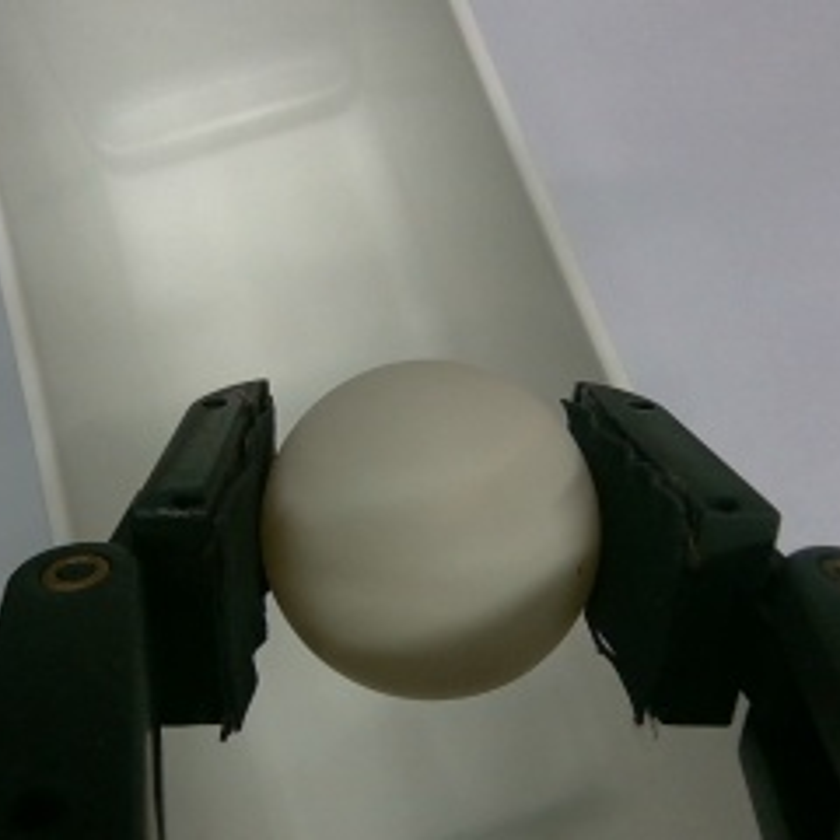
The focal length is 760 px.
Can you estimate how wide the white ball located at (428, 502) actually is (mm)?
41 mm
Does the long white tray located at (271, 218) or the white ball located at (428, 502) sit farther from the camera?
the long white tray
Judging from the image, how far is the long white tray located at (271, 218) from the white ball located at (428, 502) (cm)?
16.3 cm
